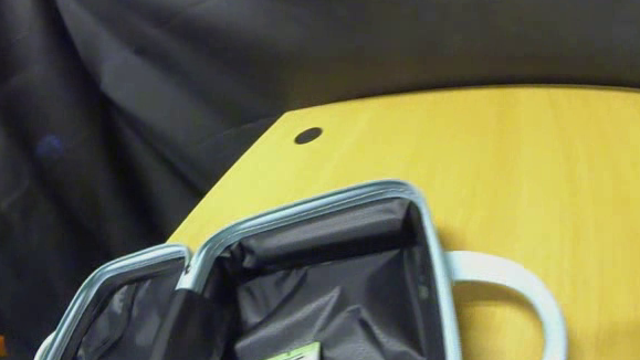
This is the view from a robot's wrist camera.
How far is the surface at <378, 192> to the surface at <383, 23>? I need it in meters. Tell me briefly.
Answer: approx 0.361 m
Which is more close to camera, the surface at <448, 234> or the surface at <383, 23>? Tell me briefly.
Answer: The surface at <448, 234> is in front.
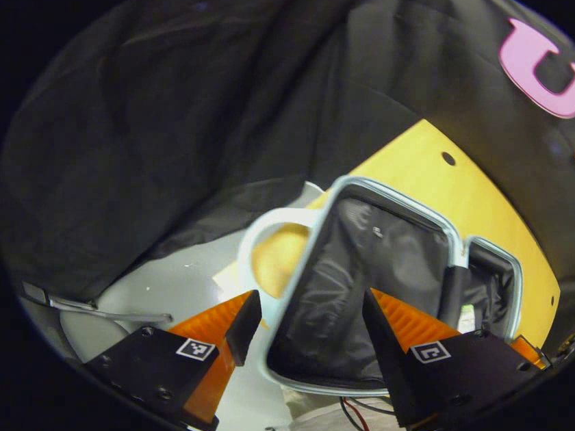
How far is the surface at <256, 188> to the surface at <441, 328>? I need it in meters. Tell me briefly.
Answer: approx 0.907 m
Which is more close to camera, the surface at <427, 321> or the surface at <275, 331>? Tell me briefly.
Answer: The surface at <427, 321> is in front.
